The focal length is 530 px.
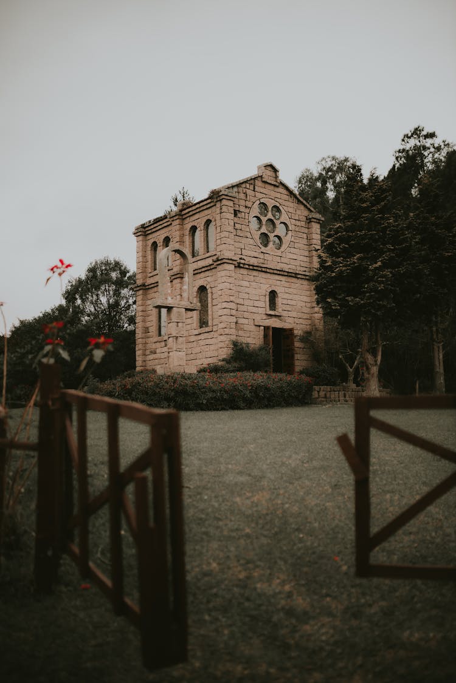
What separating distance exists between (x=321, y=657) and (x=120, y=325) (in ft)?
106

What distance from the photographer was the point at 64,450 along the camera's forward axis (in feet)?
12.9

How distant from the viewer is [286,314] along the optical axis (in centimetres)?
2283

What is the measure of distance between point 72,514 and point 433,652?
8.48 feet

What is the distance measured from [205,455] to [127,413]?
4.99 metres

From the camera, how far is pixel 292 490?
6086 millimetres

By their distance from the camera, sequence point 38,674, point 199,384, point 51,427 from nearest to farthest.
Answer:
point 38,674
point 51,427
point 199,384

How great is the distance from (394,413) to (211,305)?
9.29 m

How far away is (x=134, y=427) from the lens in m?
10.5

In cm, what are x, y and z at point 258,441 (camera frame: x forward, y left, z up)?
(900, -52, -169)

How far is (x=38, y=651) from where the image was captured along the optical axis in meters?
3.12

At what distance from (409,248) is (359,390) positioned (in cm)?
552

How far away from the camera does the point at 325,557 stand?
4.54 metres

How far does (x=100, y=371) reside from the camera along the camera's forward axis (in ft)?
84.7

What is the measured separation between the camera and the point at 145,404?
14.5m

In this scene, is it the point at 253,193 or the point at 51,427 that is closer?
the point at 51,427

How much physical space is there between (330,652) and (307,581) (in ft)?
3.12

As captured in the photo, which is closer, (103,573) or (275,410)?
(103,573)

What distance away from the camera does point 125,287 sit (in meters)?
35.8

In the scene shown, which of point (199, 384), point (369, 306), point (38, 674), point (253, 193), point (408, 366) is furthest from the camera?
point (408, 366)

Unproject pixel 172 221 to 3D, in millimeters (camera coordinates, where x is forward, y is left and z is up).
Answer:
(23828, 2499, 5380)

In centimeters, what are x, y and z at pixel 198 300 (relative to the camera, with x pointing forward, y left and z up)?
(2225, 124, 173)

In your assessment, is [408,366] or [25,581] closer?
[25,581]
